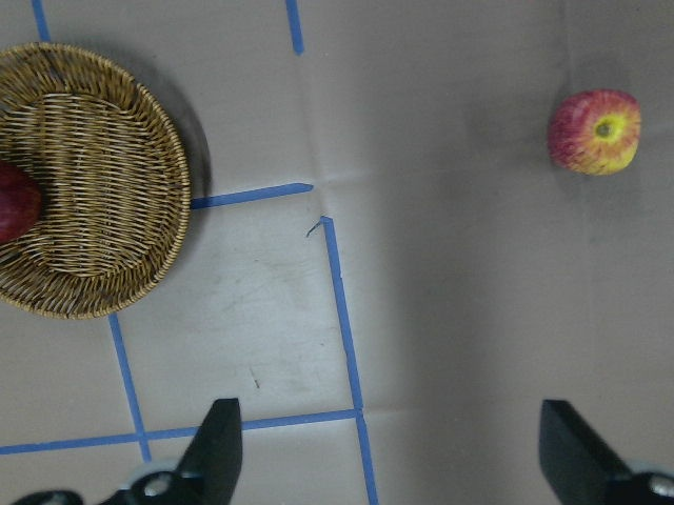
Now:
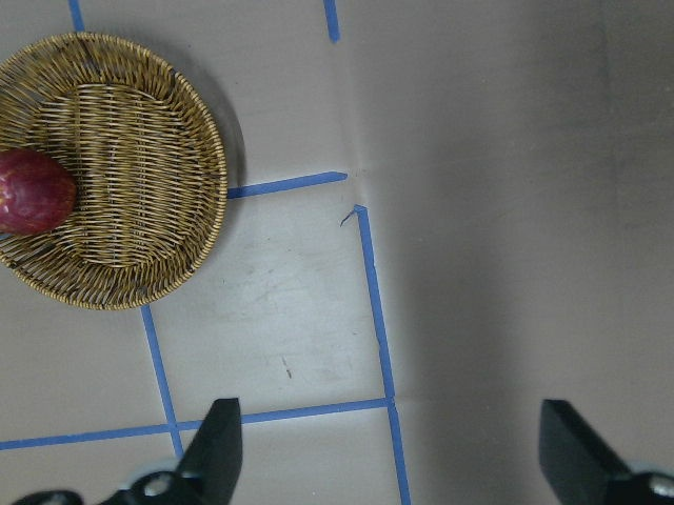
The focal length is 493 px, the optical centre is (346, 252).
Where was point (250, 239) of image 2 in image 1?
[216, 249]
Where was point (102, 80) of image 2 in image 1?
[67, 90]
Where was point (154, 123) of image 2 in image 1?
[119, 133]
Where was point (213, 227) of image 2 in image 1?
[176, 238]
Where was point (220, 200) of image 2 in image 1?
[183, 210]
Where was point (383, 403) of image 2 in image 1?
[352, 414]
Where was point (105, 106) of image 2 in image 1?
[71, 116]
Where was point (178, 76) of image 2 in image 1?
[140, 87]
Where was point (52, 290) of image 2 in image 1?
[16, 299]
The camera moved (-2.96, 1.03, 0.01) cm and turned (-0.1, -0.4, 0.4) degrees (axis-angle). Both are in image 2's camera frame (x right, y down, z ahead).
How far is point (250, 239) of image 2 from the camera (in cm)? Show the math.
Match in image 1: (216, 249)
Lens distortion: small
Without the rotation = (216, 249) rotated by (0.1, 0.4, -0.4) degrees = (220, 249)
Parallax in x = 220 - 250 = -30 px
Pixels from centre = 220 - 346 = -126 px
Depth = (focal length * move right - pixels from centre * move ahead) / parallax = (493 * (-2.96) - (-126) * 0.01) / (-30) = (-1459.28 - (-1.26)) / (-30) = -1458.02 / (-30) = 48.6 cm
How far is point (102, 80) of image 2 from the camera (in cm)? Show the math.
Match in image 1: (67, 90)
Lens distortion: small
Without the rotation = (67, 90) rotated by (0.1, 0.4, -0.4) degrees = (70, 92)
Parallax in x = 70 - 102 = -32 px
Pixels from centre = 70 - 346 = -276 px
Depth = (focal length * move right - pixels from centre * move ahead) / parallax = (493 * (-2.96) - (-276) * 0.01) / (-32) = (-1459.28 - (-2.76)) / (-32) = -1456.52 / (-32) = 45.5 cm
